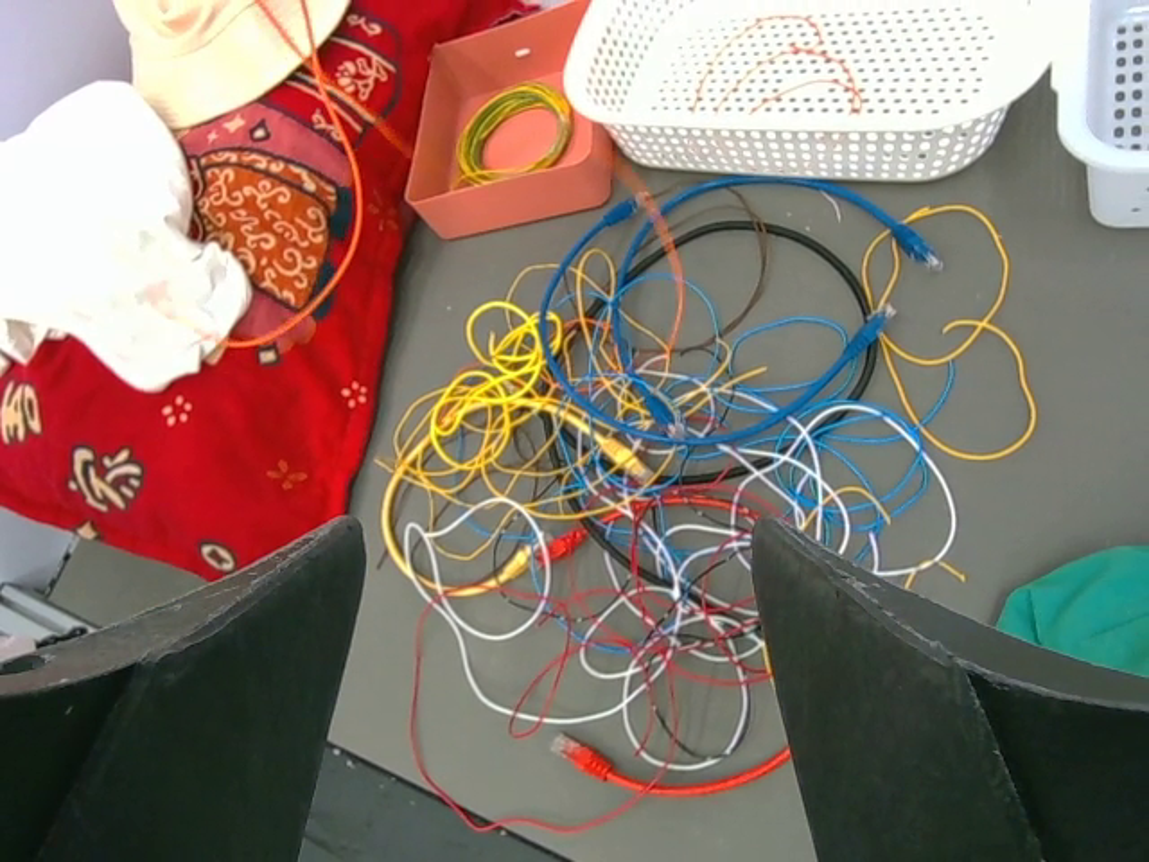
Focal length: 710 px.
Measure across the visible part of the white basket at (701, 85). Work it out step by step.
True size ≈ 33.0 cm
Edges: (566, 90), (1024, 90)
Size in the image = 1024 - 566 = 458 px
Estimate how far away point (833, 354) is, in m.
0.499
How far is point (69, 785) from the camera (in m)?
0.060
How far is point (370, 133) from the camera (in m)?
0.645
